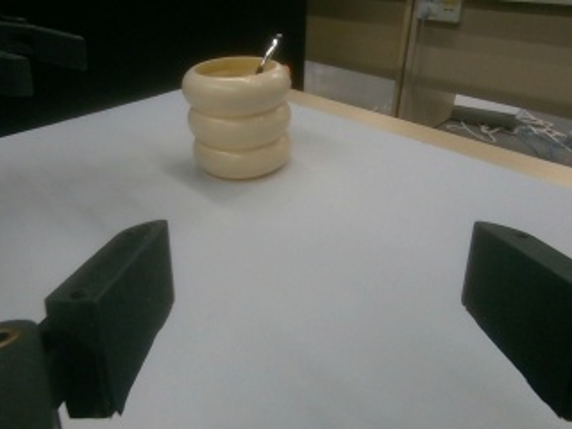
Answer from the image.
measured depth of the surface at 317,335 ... 9.2 in
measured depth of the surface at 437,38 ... 62.0 in
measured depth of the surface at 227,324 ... 9.5 in
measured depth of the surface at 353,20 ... 71.2 in
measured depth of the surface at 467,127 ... 84.6 in
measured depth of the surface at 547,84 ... 54.7 in
